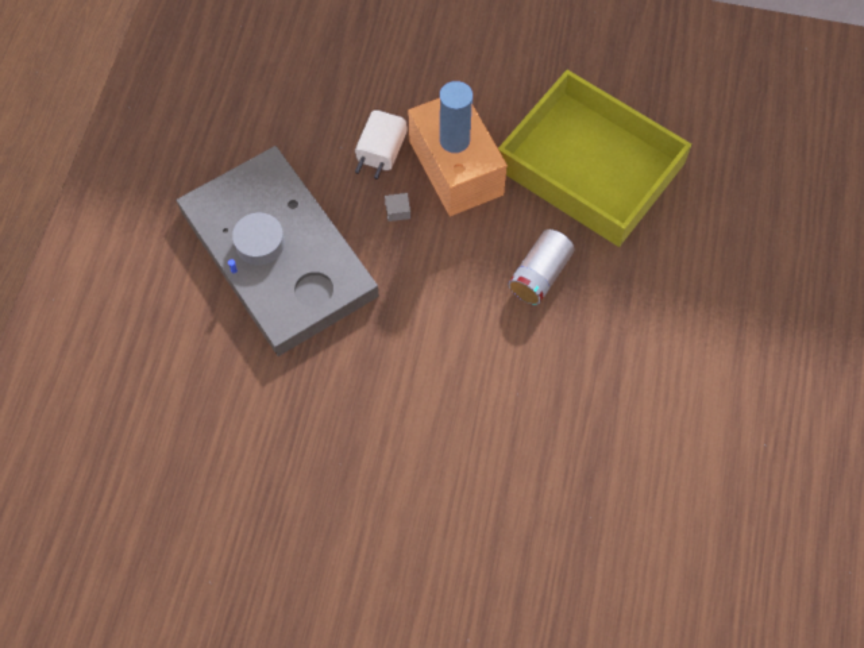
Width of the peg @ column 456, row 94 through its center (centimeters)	2.8 cm
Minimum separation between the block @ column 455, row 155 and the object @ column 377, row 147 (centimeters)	0.5 cm
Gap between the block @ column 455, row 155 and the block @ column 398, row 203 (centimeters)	2.9 cm
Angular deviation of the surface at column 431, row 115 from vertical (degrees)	90°
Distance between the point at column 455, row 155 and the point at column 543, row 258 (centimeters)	12.3 cm
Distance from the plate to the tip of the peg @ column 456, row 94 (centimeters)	6.9 cm
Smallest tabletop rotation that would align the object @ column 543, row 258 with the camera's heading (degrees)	33°
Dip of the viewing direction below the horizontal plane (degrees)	65°
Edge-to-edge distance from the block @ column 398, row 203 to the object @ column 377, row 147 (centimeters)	2.0 cm
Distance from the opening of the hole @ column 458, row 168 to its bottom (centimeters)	0.4 cm
